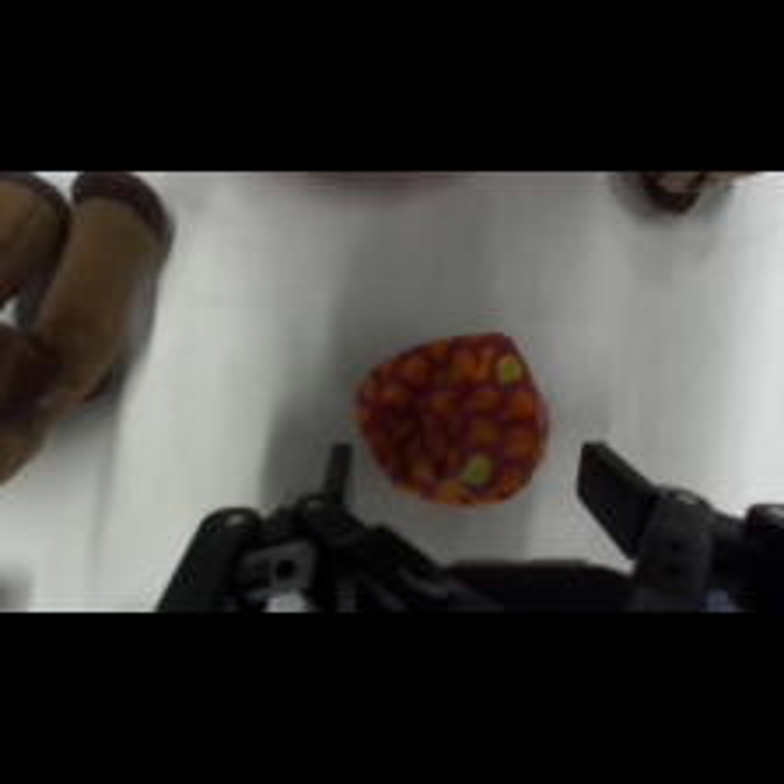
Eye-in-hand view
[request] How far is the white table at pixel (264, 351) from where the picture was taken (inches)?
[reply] 7.5 inches.
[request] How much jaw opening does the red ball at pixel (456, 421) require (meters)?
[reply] Roughly 0.064 meters.
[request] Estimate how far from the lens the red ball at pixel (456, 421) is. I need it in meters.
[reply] Approximately 0.151 meters.
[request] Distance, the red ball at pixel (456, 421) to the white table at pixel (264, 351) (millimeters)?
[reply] 94 millimeters or so.
